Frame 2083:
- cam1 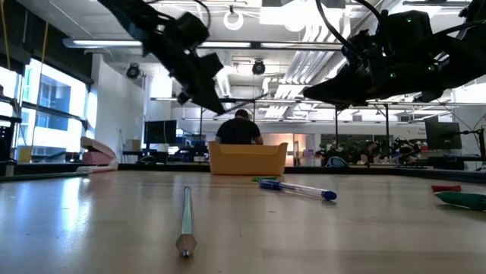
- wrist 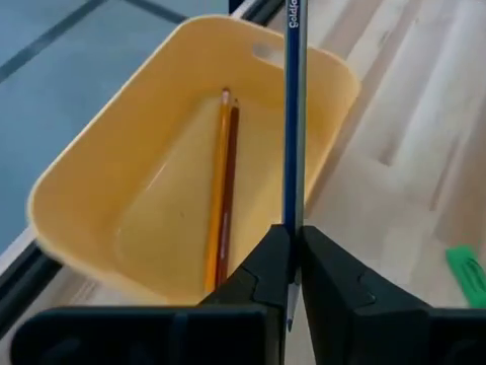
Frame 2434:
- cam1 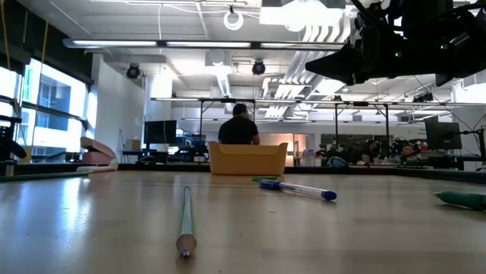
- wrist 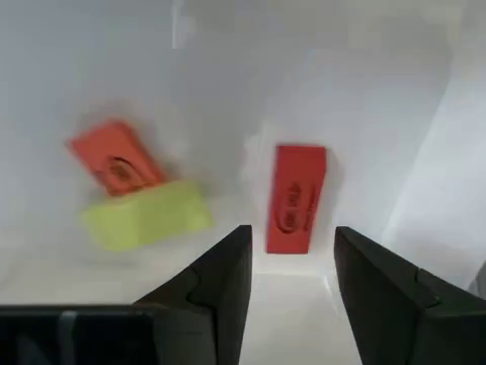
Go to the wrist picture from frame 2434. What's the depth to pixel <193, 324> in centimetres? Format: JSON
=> {"result_cm": 4.7}
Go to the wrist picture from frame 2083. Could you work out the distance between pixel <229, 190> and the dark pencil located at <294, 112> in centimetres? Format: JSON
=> {"result_cm": 17.3}
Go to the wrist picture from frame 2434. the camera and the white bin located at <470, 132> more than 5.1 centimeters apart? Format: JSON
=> {"result": true}
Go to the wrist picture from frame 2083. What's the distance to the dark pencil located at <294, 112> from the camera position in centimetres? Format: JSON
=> {"result_cm": 9.9}
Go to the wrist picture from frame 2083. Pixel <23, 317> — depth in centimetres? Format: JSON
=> {"result_cm": 23.3}
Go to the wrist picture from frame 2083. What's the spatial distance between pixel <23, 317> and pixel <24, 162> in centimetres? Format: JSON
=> {"result_cm": 126.1}
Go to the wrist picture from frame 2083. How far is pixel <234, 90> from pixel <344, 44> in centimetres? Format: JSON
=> {"result_cm": 14.4}
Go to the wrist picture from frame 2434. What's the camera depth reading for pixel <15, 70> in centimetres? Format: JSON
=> {"result_cm": 11.3}
